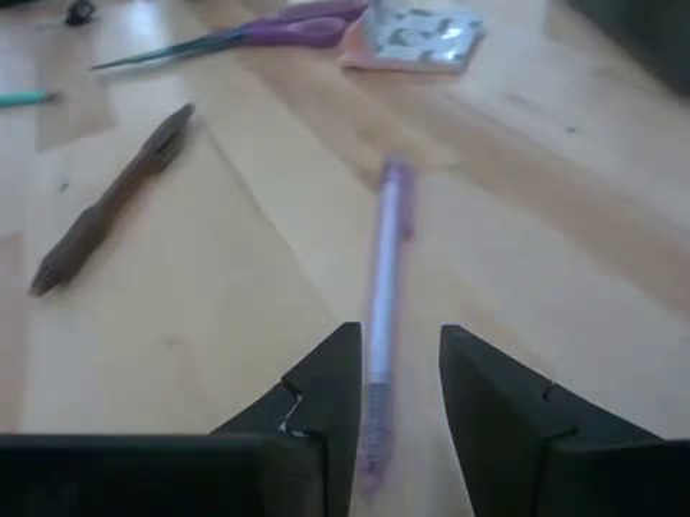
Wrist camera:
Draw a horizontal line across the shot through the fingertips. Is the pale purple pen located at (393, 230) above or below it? above
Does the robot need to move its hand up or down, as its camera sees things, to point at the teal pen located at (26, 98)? up
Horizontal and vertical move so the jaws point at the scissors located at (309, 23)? 4.7 cm to the left, 10.0 cm up
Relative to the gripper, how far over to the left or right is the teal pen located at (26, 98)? 23.3 cm to the left
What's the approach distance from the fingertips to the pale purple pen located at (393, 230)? 7.4 cm
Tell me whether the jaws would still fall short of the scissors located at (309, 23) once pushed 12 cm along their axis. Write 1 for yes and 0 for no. 1
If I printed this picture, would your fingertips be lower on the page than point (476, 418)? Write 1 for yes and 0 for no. 0
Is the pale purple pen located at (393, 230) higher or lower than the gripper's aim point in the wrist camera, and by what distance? 0.5 cm up
